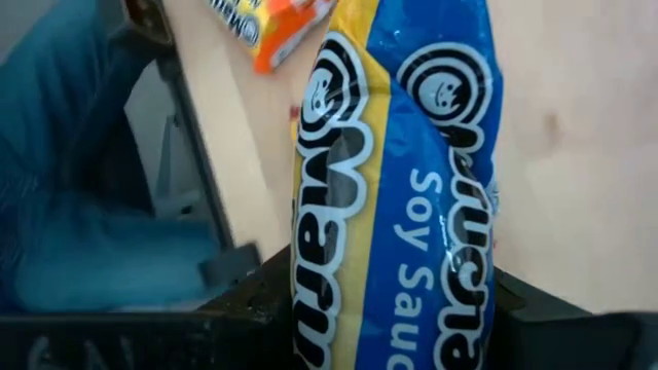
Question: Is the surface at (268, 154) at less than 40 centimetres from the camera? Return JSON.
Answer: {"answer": true}

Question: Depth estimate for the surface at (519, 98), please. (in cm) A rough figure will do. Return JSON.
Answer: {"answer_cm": 23}

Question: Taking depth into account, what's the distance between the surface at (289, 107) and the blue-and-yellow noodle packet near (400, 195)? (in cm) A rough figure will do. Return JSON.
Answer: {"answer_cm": 23}

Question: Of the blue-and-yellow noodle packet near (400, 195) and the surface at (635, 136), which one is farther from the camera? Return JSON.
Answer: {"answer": "surface at (635, 136)"}

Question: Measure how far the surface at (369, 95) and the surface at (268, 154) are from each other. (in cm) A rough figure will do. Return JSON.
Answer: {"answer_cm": 22}

